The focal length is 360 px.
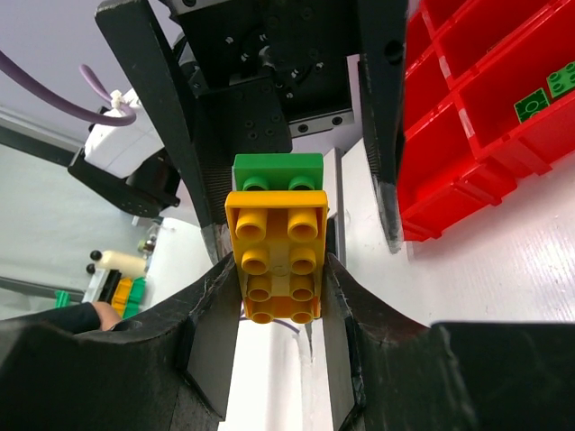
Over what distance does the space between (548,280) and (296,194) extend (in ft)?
1.14

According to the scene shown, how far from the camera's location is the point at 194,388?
0.08 metres

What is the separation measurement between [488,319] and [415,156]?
234mm

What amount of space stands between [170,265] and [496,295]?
2.41 metres

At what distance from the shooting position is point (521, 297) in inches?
13.94

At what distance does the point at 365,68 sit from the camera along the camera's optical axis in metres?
0.14

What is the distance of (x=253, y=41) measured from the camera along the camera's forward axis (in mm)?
168

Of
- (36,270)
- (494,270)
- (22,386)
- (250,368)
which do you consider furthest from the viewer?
(36,270)

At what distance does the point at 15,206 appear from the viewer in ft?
7.97

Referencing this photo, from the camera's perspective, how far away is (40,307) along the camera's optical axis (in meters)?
2.30

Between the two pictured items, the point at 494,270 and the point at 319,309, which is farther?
the point at 494,270

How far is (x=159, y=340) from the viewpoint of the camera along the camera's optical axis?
0.06 m

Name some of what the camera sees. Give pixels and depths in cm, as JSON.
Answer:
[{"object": "yellow lego", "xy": [274, 243], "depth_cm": 11.9}]

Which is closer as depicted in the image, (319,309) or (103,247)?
(319,309)

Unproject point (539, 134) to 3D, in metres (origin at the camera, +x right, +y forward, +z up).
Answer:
(0.241, 0.330, 0.077)

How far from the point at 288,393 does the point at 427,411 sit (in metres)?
0.72

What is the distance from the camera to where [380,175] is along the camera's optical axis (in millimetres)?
150

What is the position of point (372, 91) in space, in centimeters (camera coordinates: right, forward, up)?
(3.4, 14.1, 5.0)
